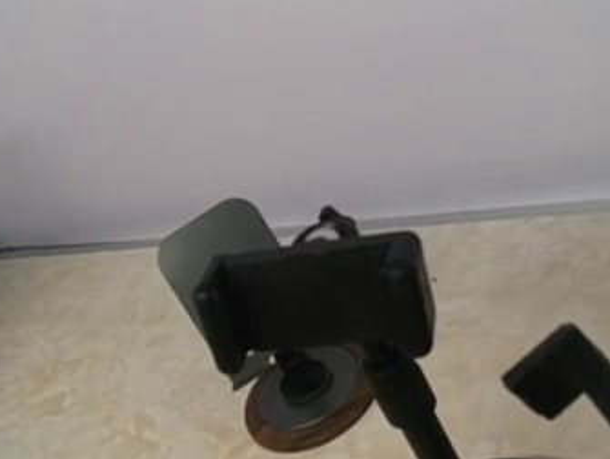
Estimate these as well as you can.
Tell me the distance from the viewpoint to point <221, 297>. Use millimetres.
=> Roughly 294 mm.
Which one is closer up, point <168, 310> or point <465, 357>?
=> Closer: point <465, 357>
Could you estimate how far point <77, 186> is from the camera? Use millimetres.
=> Estimated at 909 mm.
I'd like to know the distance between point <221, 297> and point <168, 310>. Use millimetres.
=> The distance is about 468 mm.
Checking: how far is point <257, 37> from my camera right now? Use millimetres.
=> I'd estimate 684 mm.
